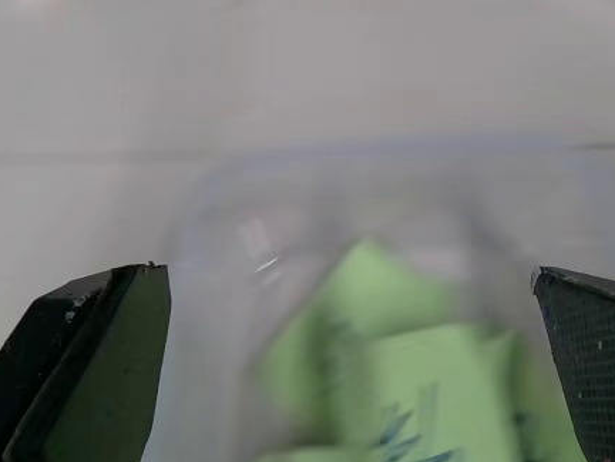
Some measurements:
<question>the depth at the point at x=276, y=337 in m? Answer in JSON.</question>
<answer>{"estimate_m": 0.210}</answer>
<question>the depth at the point at x=74, y=397 in m? Answer in JSON.</question>
<answer>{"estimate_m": 0.060}</answer>
<question>the depth at the point at x=377, y=214 in m? Answer in JSON.</question>
<answer>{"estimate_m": 0.243}</answer>
